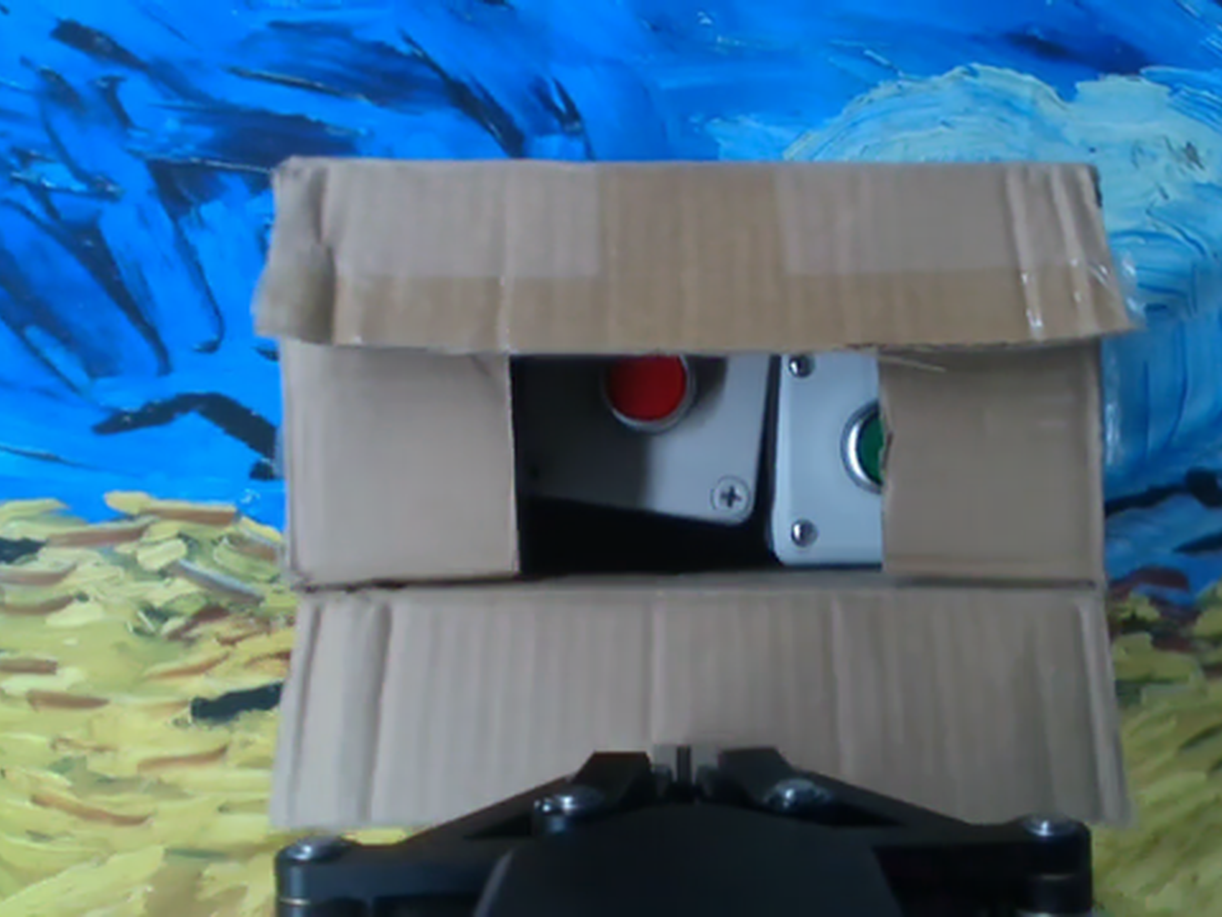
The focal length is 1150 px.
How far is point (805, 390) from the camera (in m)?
0.355
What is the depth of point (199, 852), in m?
0.417
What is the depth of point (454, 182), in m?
0.290
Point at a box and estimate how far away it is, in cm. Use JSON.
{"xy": [915, 671], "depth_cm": 27.5}
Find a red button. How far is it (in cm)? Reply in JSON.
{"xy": [650, 380], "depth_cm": 33.5}
